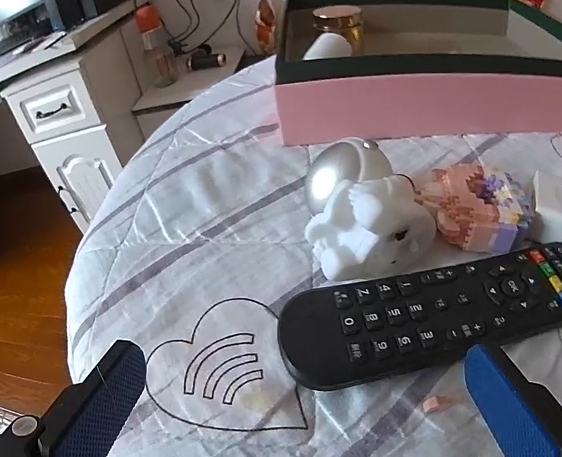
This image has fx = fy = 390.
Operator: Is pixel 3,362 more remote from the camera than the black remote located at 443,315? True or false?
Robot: True
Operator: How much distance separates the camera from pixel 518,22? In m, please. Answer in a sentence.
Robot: Pixel 518,22 appears at a camera distance of 0.338 m.
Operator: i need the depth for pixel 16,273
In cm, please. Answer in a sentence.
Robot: Looking through the camera, pixel 16,273 is about 125.2 cm away.
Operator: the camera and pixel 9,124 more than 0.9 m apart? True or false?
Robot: True
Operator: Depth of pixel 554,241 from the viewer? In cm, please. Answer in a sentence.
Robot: In this image, the depth of pixel 554,241 is roughly 15.7 cm.
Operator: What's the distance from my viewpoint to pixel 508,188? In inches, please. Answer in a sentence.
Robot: The range from the camera to pixel 508,188 is 6.5 in.
